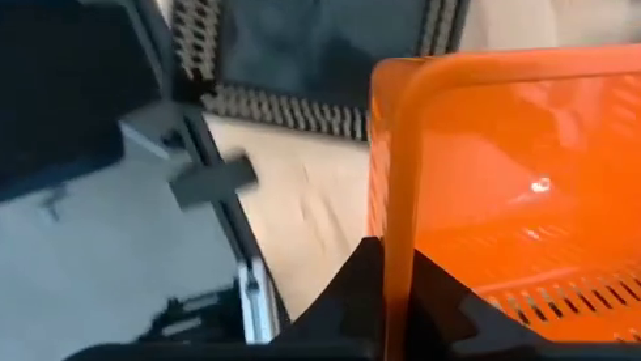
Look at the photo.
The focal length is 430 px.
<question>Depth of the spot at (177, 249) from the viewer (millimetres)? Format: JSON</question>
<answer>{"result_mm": 1197}</answer>
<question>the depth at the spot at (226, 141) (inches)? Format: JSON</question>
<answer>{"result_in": 11.9}</answer>
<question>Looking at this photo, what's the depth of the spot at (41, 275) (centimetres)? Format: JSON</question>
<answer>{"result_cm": 125.6}</answer>
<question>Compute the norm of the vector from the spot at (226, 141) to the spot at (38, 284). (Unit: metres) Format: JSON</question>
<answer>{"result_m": 1.265}</answer>
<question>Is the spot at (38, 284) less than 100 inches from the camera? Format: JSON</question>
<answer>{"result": true}</answer>
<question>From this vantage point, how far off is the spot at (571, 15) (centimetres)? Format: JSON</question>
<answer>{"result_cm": 26.3}</answer>
